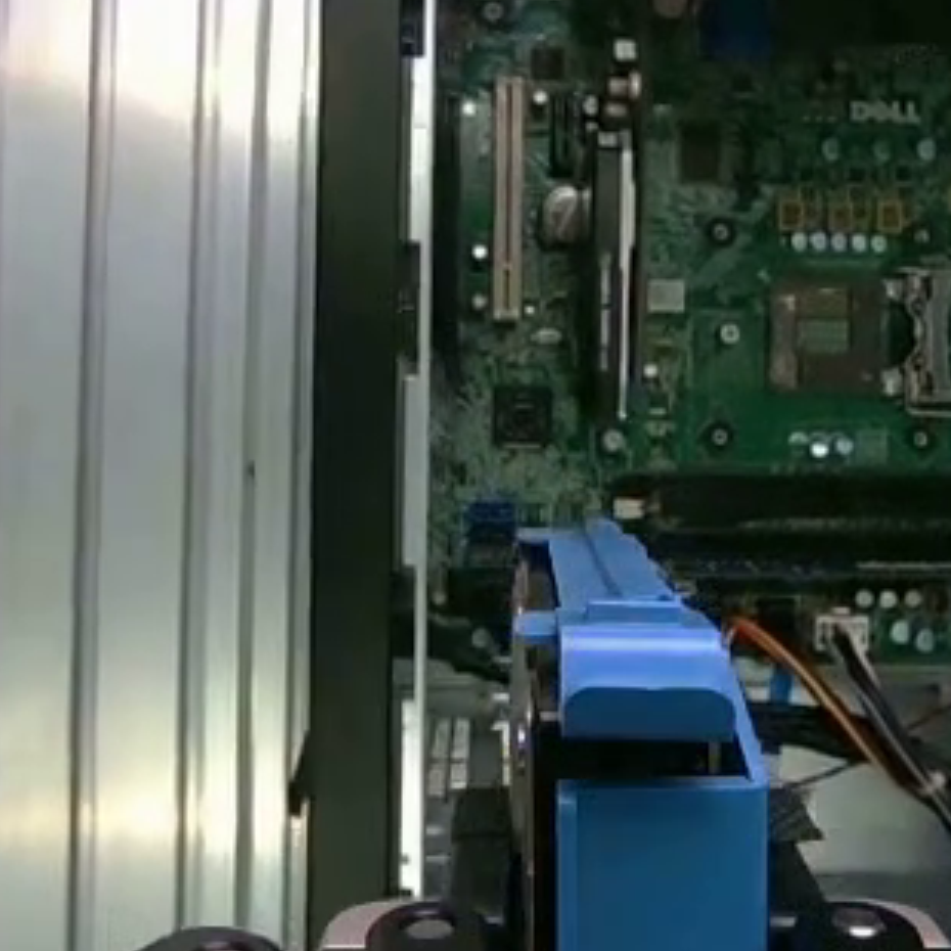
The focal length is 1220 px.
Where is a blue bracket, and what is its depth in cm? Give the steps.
Pixel: (661, 854)
Endpoints: (557, 798), (764, 777)
Size in pixels = √((764 - 557)² + (798 - 777)²) = 208 px
Actual size ≈ 2.1 cm
Distance = focal length × actual size / size in pixels = 1220 × 2.1 / 208 = 12.3 cm
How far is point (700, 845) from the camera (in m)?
0.120
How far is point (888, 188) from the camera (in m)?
0.448
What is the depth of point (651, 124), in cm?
44.6
